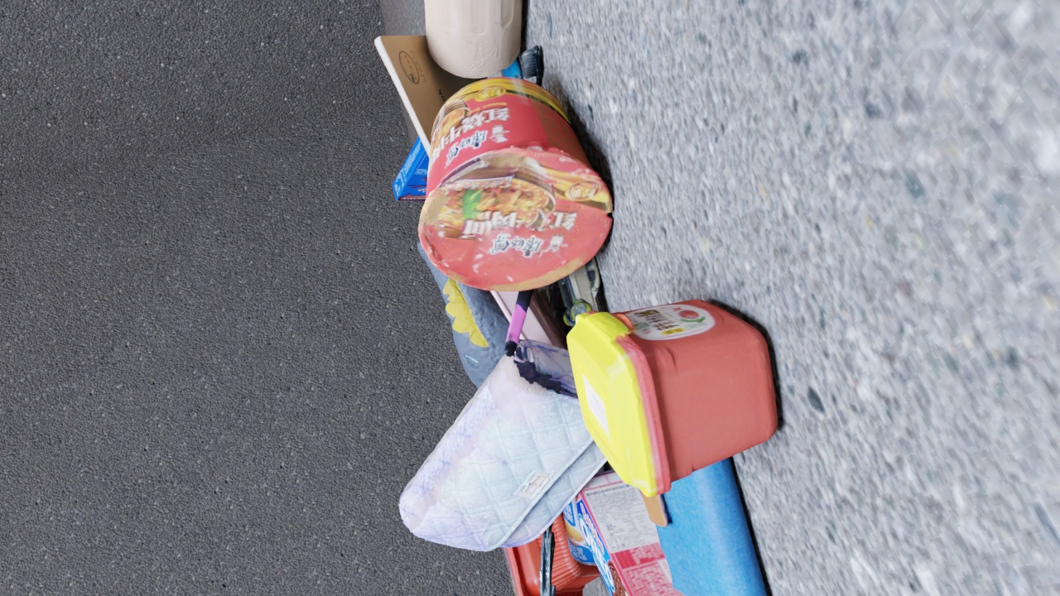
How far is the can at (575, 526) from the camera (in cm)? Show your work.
Endpoints: (570, 501), (587, 565)
True size: about 7.2 cm
Size in the image = sqrt((587 - 570)^2 + (565 - 501)^2) = 66 px
Focal length: about 760 px
Distance from the camera = focal length * true size / size in the image = 760 * 7.2 / 66 = 82.9 cm
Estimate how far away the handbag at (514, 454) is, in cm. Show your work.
Endpoints: (564, 394), (452, 546)
True size: about 16.1 cm
Size in the image = sqrt((564 - 452)^2 + (546 - 394)^2) = 189 px
Distance from the camera = focal length * true size / size in the image = 760 * 16.1 / 189 = 64.7 cm
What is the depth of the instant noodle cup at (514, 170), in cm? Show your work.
Endpoints: (514, 78), (514, 291)
True size: about 15.9 cm
Size in the image = 291 - 78 = 213 px
Distance from the camera = focal length * true size / size in the image = 760 * 15.9 / 213 = 56.7 cm
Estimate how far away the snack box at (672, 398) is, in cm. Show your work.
Endpoints: (578, 398), (776, 398)
True size: about 9.8 cm
Size in the image = 776 - 578 = 198 px
Distance from the camera = focal length * true size / size in the image = 760 * 9.8 / 198 = 37.6 cm
